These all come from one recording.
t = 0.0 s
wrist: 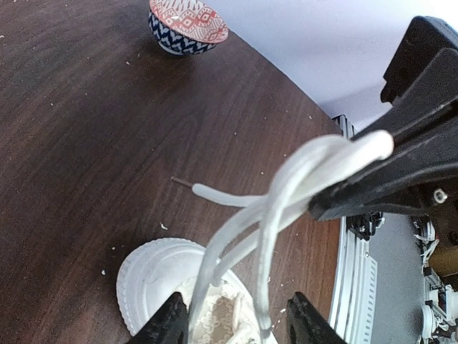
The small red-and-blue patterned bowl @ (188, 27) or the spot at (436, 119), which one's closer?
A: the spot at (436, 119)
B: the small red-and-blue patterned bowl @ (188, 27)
A
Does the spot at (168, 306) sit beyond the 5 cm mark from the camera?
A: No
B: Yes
B
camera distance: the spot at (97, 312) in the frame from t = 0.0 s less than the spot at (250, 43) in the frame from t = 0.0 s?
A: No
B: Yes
B
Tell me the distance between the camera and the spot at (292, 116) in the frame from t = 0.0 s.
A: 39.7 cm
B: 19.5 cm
A
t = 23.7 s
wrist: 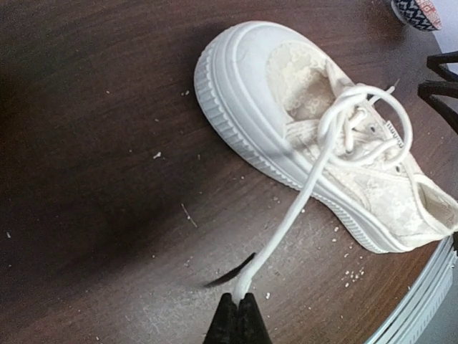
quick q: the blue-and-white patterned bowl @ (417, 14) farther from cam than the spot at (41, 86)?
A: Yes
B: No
A
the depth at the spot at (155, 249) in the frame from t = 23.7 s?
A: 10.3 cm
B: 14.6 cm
B
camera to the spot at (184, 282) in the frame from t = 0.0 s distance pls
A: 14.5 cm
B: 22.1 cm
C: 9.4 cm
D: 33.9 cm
A
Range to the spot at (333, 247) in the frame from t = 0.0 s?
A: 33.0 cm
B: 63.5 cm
A
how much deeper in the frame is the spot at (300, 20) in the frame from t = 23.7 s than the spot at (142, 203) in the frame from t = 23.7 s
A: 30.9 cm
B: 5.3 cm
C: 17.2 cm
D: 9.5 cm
B
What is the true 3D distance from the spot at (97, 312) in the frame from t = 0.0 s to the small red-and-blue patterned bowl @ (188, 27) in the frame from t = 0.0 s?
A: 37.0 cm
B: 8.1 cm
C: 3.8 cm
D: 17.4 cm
A
